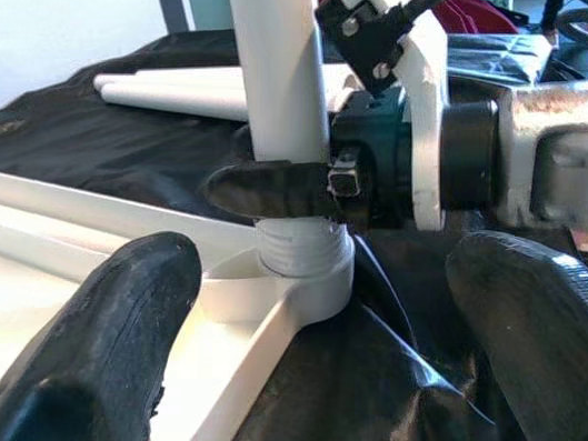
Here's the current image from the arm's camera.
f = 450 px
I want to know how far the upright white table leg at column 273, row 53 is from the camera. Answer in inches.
7.0
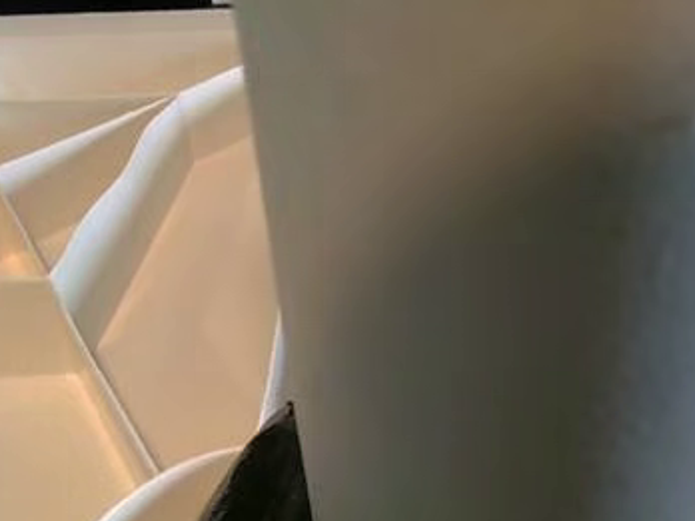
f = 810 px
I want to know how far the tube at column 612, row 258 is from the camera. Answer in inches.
1.8
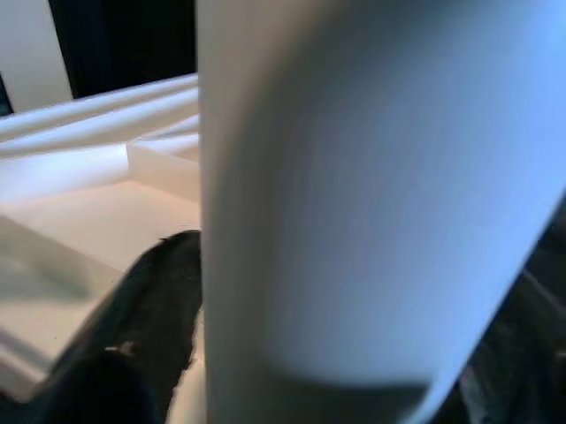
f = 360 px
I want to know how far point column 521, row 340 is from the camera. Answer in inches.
2.4
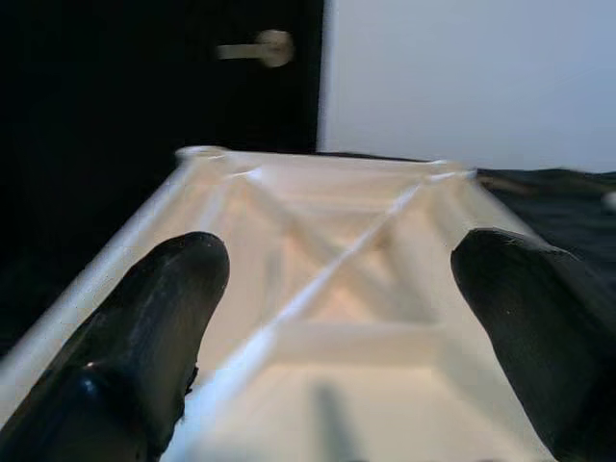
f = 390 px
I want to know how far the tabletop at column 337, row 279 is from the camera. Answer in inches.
12.1
